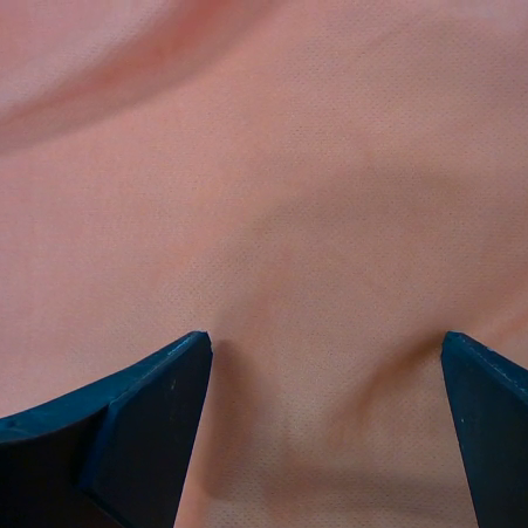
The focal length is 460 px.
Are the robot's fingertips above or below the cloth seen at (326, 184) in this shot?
The robot's fingertips appear below the cloth seen at (326, 184) in the shot.
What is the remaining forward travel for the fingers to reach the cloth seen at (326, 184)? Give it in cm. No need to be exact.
Around 5 cm to go.
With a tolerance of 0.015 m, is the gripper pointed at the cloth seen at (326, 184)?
no
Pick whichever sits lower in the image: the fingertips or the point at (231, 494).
In the image, the point at (231, 494) appears lower than the fingertips.
